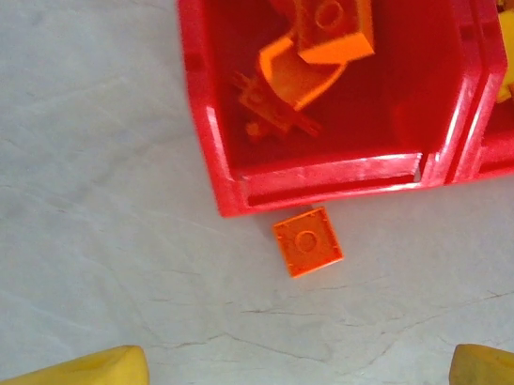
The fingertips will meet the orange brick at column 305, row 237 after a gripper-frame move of 0.5 cm to the right, 2.4 cm down and 11.5 cm forward.
